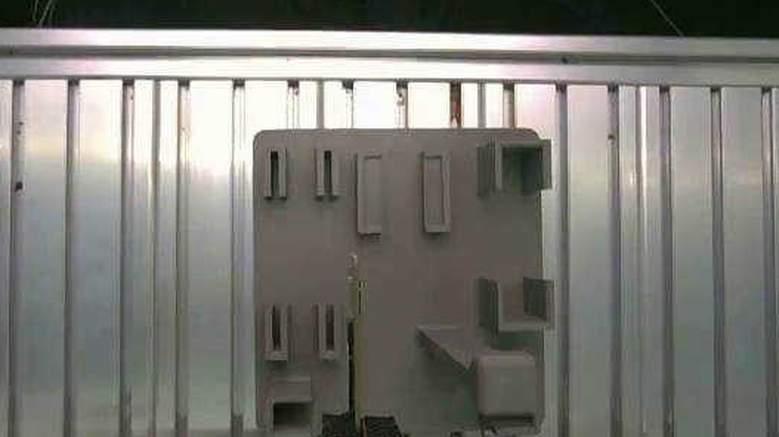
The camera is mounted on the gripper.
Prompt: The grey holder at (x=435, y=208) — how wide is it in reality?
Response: Roughly 200 millimeters.

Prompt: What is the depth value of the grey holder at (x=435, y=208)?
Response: 412 millimeters or so.

